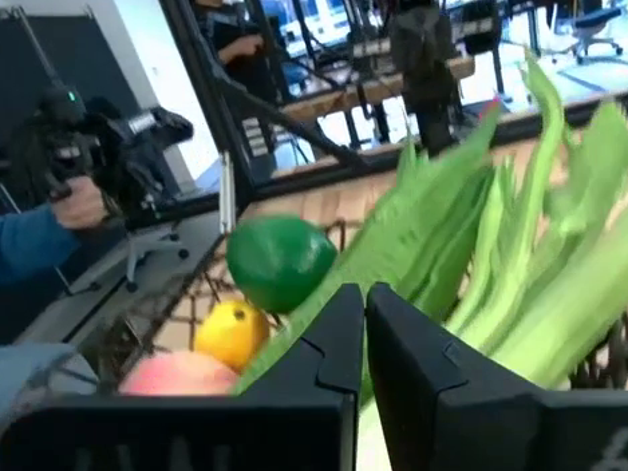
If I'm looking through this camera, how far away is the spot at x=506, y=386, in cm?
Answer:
5.9 cm
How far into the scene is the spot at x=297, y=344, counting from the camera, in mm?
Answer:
73 mm
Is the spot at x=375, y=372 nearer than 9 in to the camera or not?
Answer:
Yes
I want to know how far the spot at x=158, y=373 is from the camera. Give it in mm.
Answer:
257 mm
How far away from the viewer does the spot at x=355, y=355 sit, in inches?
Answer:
2.7 in
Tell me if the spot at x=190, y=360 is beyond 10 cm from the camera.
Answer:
Yes
